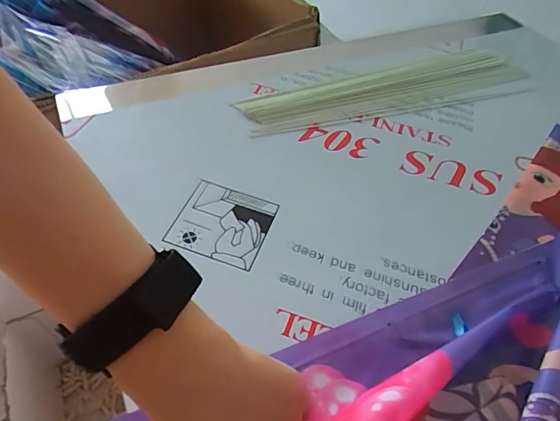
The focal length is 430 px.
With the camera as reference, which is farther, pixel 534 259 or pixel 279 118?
pixel 279 118

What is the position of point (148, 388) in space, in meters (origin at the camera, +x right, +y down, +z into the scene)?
(-0.062, 0.083, 0.204)

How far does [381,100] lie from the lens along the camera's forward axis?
600 mm

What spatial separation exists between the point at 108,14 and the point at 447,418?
0.965 meters

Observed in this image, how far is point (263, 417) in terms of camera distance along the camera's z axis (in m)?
0.229

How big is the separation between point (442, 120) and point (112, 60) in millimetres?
543

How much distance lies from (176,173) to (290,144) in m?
0.148

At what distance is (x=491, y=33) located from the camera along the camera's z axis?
0.744 m

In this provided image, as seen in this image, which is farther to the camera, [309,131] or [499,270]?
[309,131]

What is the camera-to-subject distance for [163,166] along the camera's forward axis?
0.545m

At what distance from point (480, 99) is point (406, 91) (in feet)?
0.352

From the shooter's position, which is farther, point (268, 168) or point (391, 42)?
point (391, 42)

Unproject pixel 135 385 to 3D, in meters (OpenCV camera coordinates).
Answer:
(-0.067, 0.081, 0.202)

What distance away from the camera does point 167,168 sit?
0.545 meters

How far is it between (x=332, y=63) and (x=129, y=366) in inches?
21.82

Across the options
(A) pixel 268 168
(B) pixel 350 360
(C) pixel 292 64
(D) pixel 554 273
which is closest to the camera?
(B) pixel 350 360

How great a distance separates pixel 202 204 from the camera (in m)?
0.454

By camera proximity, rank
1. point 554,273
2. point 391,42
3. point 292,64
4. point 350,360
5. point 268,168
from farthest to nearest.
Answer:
point 391,42, point 292,64, point 268,168, point 554,273, point 350,360

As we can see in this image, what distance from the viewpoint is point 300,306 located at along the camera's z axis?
382 millimetres

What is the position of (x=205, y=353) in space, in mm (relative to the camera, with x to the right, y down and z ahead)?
(-35, 67, 204)

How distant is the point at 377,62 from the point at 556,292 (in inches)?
16.11

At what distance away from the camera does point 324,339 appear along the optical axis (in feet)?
1.180

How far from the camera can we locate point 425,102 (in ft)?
1.981
